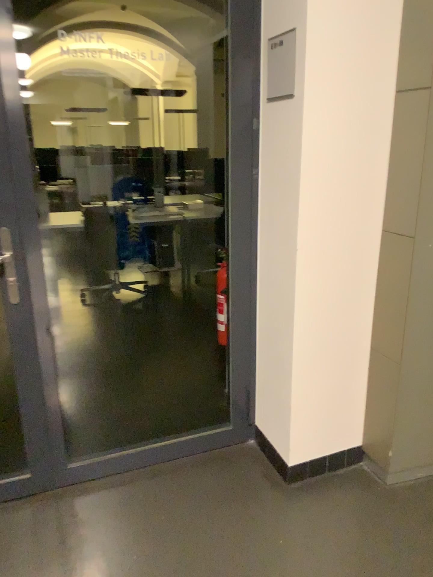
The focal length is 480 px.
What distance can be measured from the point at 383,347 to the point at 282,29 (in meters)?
1.27

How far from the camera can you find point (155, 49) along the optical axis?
175 centimetres

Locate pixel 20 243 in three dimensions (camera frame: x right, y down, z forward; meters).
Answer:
(-0.72, -0.14, 1.76)

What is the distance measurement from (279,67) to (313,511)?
1.72 m

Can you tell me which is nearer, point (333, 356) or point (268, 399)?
point (333, 356)

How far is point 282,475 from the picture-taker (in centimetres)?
208

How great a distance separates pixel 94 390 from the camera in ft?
9.38

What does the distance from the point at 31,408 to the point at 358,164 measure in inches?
64.0

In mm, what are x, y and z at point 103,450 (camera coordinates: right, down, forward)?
(-519, 783, 2211)

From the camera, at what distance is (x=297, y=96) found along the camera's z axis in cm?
166

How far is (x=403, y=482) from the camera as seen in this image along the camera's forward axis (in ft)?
6.73

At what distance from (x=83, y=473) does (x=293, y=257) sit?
1.30 meters

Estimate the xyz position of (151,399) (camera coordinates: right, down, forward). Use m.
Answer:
(-0.37, 0.68, 2.76)

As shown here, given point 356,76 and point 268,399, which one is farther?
point 268,399

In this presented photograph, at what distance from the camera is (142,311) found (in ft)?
13.4

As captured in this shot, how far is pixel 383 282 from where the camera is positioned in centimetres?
189

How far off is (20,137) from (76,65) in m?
0.33

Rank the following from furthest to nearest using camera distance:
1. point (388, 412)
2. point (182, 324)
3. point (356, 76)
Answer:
point (182, 324), point (388, 412), point (356, 76)

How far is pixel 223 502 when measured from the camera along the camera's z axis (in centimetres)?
196

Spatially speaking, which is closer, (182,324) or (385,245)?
(385,245)

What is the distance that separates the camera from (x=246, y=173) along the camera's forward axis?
6.74 feet

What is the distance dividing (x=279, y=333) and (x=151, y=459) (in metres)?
0.84

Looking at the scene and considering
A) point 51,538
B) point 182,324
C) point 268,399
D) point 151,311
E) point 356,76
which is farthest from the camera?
point 151,311
